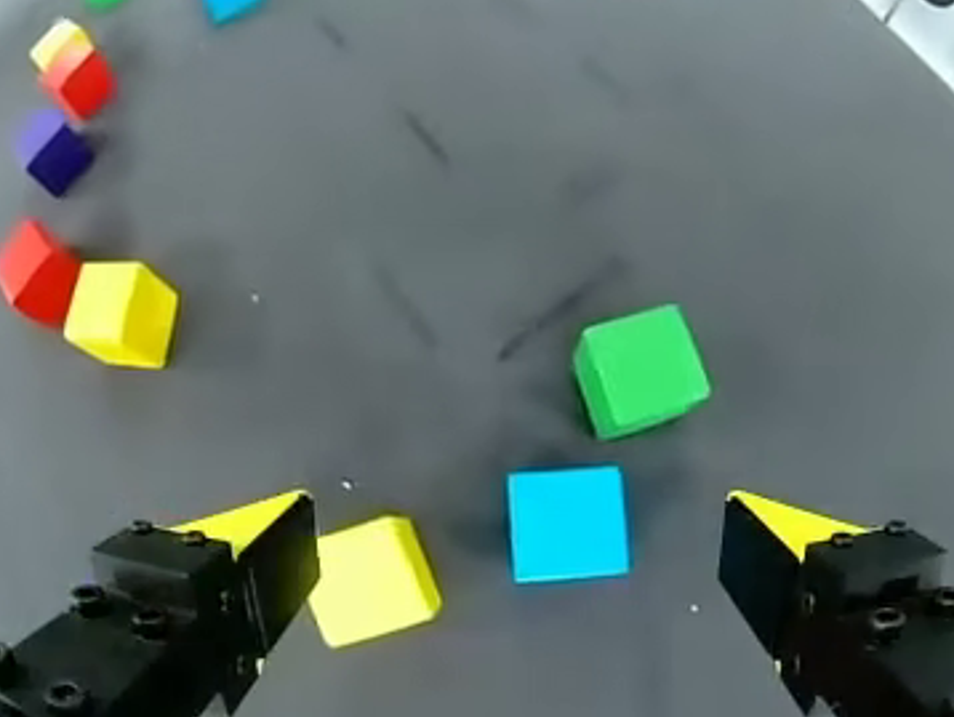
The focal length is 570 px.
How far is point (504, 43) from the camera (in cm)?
24.3
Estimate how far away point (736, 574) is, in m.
0.095
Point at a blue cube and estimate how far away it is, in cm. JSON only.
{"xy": [566, 521], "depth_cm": 13.8}
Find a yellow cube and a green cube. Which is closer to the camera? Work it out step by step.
Yellow cube: at (374, 577), depth ≈ 13.0 cm
Green cube: at (640, 369), depth ≈ 15.6 cm
Compare the depths: 13.0 < 15.6
Closer to the camera: yellow cube
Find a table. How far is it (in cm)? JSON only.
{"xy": [520, 83], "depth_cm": 23.3}
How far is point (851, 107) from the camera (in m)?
0.247
